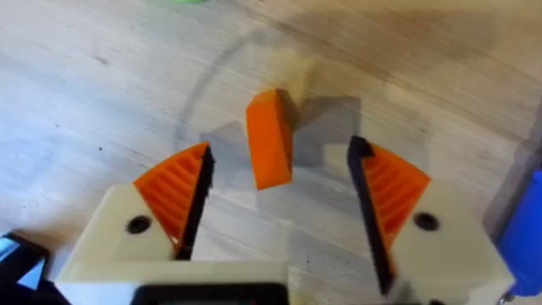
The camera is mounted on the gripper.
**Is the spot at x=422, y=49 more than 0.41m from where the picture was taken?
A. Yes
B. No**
B

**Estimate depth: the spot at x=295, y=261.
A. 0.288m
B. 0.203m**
A

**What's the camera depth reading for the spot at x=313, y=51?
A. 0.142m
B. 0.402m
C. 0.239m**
C

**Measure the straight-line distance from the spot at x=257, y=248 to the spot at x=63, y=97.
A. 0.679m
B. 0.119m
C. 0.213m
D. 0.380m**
C

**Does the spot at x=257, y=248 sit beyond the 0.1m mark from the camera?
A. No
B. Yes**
B

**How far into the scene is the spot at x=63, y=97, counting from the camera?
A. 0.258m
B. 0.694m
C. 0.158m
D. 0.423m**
A

